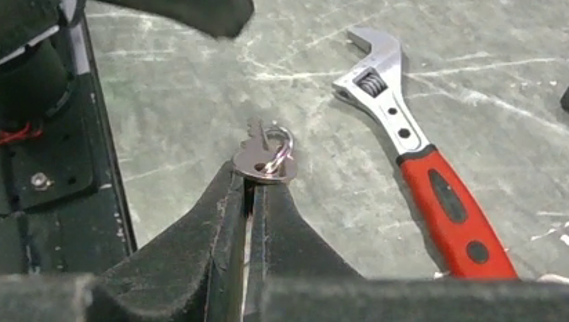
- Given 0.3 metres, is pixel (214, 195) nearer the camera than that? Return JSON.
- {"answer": true}
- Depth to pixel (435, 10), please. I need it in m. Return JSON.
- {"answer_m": 0.496}
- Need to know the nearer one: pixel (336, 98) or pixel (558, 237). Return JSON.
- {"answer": "pixel (558, 237)"}
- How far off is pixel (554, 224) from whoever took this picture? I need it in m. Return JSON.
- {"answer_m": 0.385}
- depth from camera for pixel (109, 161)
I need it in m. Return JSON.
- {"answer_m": 0.439}
